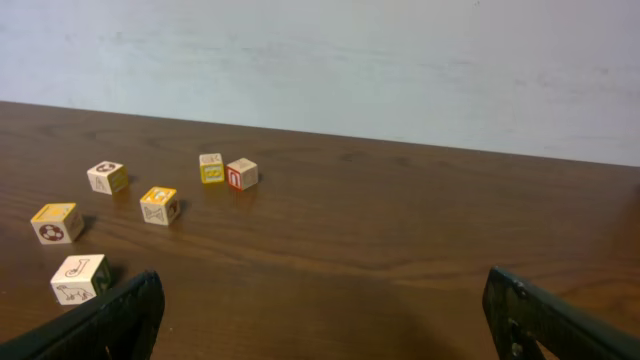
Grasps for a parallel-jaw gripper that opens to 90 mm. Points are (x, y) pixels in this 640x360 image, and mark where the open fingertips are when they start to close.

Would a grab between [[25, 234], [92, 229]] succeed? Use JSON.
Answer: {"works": true}

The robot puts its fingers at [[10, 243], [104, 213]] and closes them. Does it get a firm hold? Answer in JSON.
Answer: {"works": true}

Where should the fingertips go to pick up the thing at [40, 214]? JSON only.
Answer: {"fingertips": [[33, 231], [88, 229]]}

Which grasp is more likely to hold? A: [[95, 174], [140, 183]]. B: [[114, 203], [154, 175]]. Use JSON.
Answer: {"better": "A", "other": "misses"}

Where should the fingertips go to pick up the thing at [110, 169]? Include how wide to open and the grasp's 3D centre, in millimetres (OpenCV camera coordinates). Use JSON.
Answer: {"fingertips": [[83, 188], [136, 181]], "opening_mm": 59, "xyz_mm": [-265, 8, 413]}

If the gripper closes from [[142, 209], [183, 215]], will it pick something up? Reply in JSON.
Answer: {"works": true}

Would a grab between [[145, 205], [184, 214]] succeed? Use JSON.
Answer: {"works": true}

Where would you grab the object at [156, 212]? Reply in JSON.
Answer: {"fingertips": [[140, 212], [185, 211]]}

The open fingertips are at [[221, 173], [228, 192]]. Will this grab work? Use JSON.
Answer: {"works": false, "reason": "slips"}

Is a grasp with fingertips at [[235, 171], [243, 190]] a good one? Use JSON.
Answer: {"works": true}

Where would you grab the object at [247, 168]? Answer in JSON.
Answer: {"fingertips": [[230, 192], [260, 172]]}

